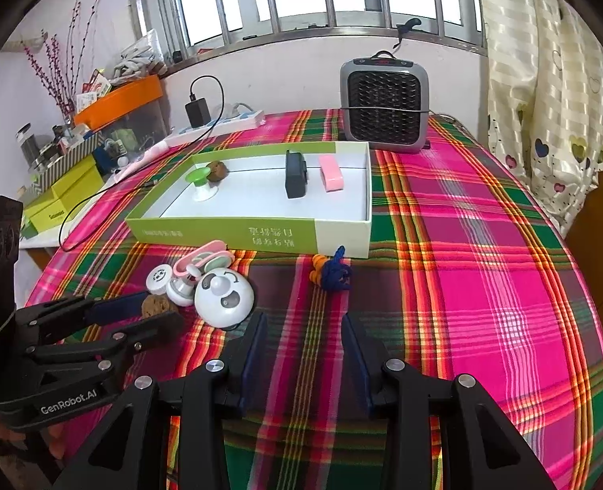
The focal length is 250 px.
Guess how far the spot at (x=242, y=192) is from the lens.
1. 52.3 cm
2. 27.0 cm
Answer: 2
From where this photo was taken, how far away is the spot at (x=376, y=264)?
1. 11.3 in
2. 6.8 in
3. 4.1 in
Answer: 2
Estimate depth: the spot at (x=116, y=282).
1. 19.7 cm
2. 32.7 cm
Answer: 1
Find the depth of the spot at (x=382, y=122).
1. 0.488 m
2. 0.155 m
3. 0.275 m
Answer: 3
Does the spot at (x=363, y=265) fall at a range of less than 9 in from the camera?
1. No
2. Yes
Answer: 2
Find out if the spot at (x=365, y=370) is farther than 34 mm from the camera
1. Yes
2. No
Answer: 1
